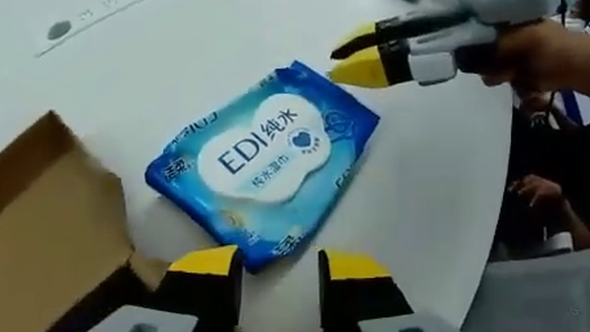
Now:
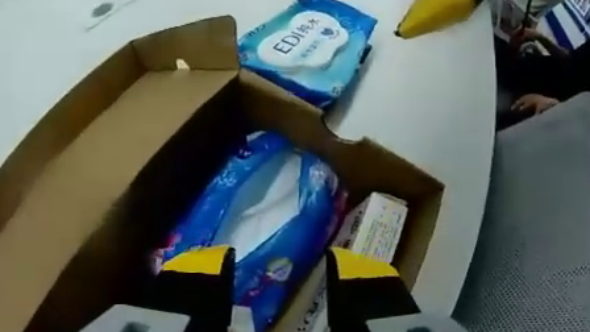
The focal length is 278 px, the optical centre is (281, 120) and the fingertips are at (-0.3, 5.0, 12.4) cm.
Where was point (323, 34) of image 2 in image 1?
[295, 144]
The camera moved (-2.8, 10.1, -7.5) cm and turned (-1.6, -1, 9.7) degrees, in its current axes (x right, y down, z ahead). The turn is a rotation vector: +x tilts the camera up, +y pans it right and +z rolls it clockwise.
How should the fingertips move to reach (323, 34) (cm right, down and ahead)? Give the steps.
In image 1: (295, 144)
Lens distortion: small
With the camera's turn undone = (295, 144) rotated by (1.6, 1, -9.7) degrees = (303, 133)
Disparity in y = 133 - 34 = 99 px
Pixels from centre = 133 - 120 = 13 px
Depth = (focal length * move down - pixels from centre * move ahead) / disparity = (278 * 10.1 - 13 * (-7.5)) / 99 = (2807.8 - (-97.5)) / 99 = 2905.3 / 99 = 29.3 cm
Right of the camera ~ 4.6 cm
Down from the camera ~ -9.5 cm
Offset = (right, down, depth) - fingertips = (4.6, -9.5, 29.3) - (-0.3, 5.0, 12.4) = (4.9, -14.5, 16.9) cm
Between the fingers? no
